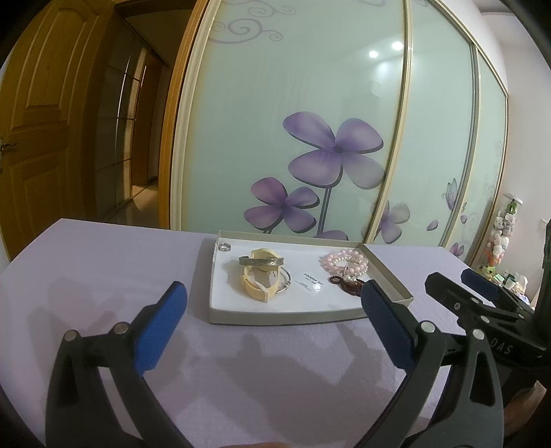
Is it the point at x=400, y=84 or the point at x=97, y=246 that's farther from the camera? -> the point at x=400, y=84
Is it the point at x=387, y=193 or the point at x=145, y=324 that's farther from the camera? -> the point at x=387, y=193
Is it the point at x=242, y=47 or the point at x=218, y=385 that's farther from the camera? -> the point at x=242, y=47
